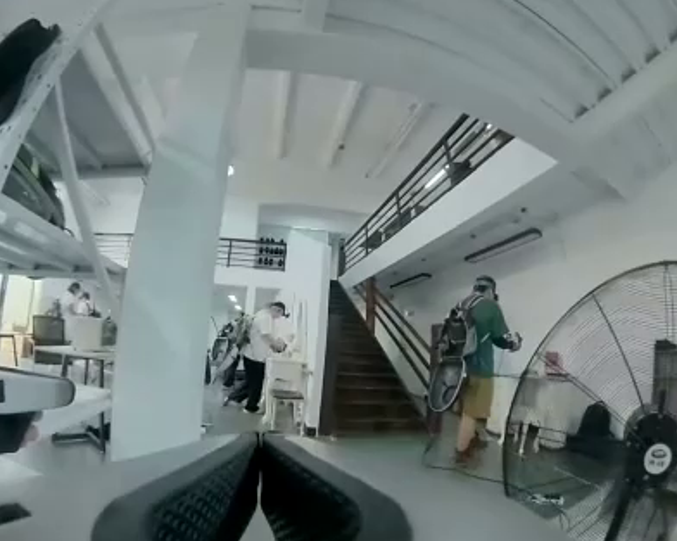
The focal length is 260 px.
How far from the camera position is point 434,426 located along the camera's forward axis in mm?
2901

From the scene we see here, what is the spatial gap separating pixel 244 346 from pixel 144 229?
9.212 feet

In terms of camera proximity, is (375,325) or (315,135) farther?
(315,135)

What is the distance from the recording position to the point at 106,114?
0.496 meters

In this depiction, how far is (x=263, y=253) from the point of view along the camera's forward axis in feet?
21.295

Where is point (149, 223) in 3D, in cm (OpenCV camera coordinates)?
(-51.1, -14.4, 58.7)

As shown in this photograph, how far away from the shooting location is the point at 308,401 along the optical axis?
2515 millimetres

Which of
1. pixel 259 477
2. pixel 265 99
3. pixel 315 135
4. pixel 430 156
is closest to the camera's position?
pixel 259 477

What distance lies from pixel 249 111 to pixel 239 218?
2.625 meters

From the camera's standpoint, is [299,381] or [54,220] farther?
[299,381]

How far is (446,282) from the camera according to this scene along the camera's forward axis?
491.4cm

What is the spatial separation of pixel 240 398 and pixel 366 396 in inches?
67.54

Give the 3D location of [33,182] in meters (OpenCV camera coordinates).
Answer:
(-0.718, -0.255, 0.344)

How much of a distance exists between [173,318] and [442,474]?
2.300 m

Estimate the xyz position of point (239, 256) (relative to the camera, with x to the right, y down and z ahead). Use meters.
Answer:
(-2.465, -0.383, 6.176)

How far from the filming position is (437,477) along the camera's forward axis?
1.670 meters

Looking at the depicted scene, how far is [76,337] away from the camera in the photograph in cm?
122.4

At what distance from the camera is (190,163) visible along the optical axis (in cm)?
67.1

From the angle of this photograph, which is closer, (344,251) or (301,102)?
(301,102)

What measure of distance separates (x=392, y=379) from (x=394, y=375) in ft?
0.346

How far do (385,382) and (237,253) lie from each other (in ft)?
15.100

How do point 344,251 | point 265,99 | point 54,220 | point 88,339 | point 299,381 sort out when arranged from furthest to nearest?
point 344,251
point 265,99
point 299,381
point 88,339
point 54,220

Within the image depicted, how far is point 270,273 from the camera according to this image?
619.9 cm
